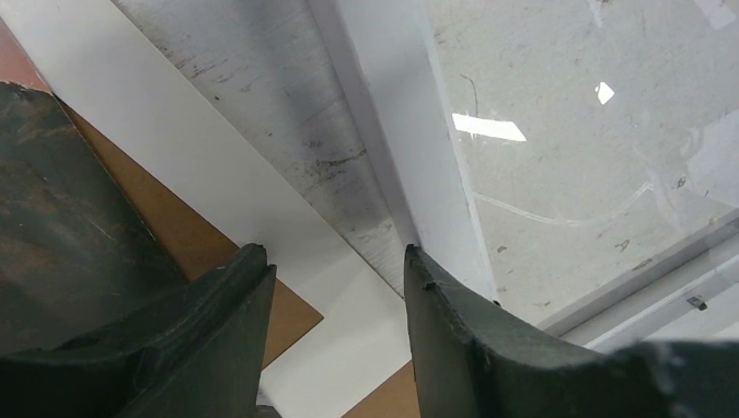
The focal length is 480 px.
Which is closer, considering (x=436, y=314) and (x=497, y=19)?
(x=436, y=314)

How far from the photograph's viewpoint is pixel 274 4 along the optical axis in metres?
0.119

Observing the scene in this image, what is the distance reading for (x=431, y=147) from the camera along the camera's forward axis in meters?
0.130

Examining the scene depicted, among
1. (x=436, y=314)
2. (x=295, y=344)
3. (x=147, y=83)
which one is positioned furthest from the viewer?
(x=295, y=344)

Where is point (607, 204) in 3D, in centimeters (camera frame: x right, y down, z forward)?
(10.2, -0.2, 20.6)

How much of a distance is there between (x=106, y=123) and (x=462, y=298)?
0.096 m

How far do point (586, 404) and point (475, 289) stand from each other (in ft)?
0.425

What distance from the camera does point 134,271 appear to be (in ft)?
0.448

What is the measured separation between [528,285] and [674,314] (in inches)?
2.90

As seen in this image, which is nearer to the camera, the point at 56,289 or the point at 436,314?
the point at 436,314

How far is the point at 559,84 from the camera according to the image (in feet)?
0.544

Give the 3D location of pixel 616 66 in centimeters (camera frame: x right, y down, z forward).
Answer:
(8.9, -5.1, 17.1)

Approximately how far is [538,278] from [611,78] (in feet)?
0.293

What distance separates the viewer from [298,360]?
0.180 meters

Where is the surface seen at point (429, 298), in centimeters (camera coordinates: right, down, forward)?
(1.3, 1.9, 10.0)

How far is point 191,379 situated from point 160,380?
0.041 ft

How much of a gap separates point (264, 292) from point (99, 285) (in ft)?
0.158

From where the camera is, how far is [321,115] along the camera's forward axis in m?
0.139

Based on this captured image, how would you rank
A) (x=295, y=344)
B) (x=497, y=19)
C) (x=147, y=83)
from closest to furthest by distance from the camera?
(x=147, y=83)
(x=497, y=19)
(x=295, y=344)

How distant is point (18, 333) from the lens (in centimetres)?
13.2

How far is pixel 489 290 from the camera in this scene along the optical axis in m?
0.174

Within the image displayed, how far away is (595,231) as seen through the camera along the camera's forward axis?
0.212 m

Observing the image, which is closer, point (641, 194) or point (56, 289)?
point (56, 289)
